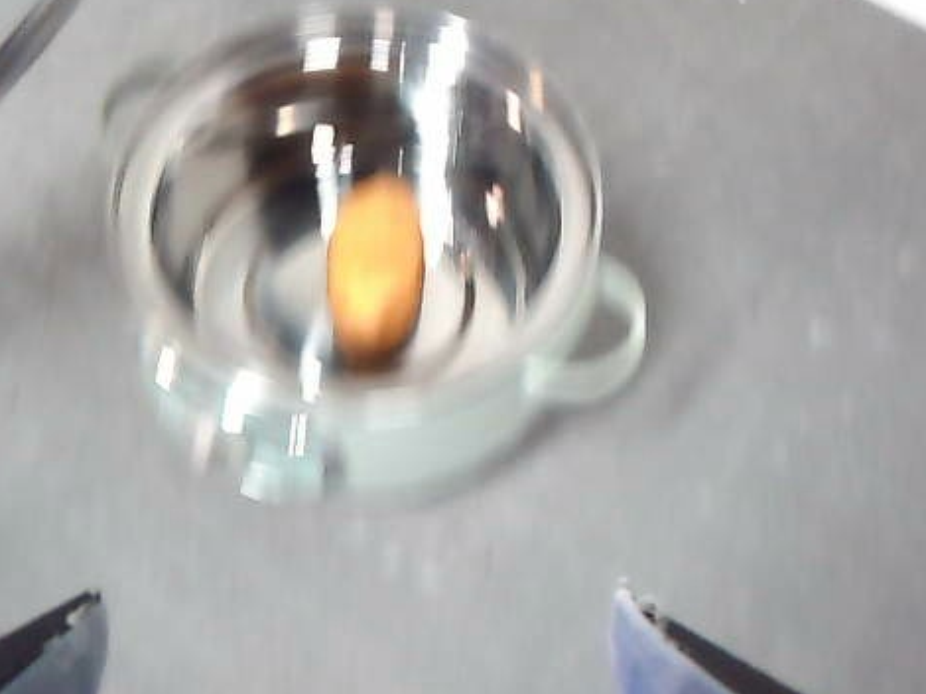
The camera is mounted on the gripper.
**How much more forward travel do the fingers need to be level with the potato at pixel (375, 271)?
A) 1548 mm
B) 336 mm
C) 721 mm**
B)

